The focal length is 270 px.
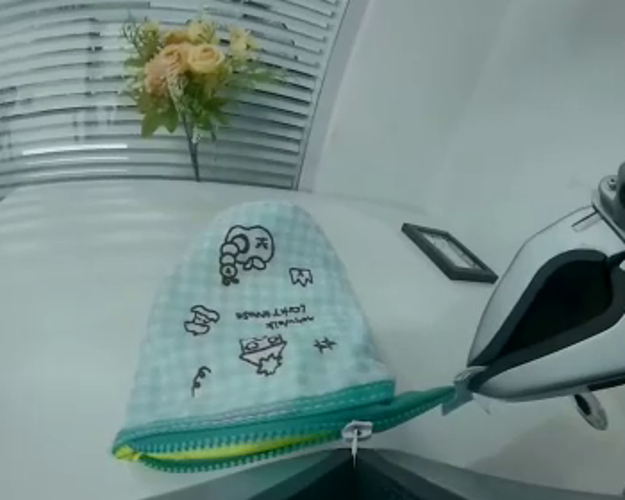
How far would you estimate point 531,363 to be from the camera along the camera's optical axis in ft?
0.286

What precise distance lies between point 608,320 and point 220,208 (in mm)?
426

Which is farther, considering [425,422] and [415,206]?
[415,206]

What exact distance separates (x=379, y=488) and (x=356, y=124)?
55.0 cm

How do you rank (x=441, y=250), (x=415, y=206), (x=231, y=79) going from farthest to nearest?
(x=415, y=206) → (x=441, y=250) → (x=231, y=79)

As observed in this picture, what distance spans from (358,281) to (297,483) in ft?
0.806

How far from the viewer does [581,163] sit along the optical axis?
30.6 centimetres

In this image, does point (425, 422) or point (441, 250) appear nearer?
point (425, 422)

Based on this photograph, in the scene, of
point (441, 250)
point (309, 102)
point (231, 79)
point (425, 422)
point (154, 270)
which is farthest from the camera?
point (309, 102)

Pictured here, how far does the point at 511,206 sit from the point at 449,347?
35.4 centimetres

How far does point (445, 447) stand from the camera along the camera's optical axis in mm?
134

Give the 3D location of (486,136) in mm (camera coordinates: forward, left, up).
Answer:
(478, -338, 249)

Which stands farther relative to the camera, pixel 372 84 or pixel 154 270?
pixel 372 84

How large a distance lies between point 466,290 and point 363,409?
304 mm

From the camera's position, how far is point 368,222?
481 mm

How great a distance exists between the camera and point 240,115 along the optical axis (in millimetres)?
465

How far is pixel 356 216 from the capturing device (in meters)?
0.489

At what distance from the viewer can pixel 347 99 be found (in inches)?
18.91

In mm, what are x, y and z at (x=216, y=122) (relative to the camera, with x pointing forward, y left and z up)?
(371, 133, 178)

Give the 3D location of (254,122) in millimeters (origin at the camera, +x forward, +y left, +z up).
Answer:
(479, 105, 226)

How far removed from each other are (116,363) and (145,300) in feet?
0.213

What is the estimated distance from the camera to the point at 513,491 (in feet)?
0.126

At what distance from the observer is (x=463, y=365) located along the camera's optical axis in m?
0.210
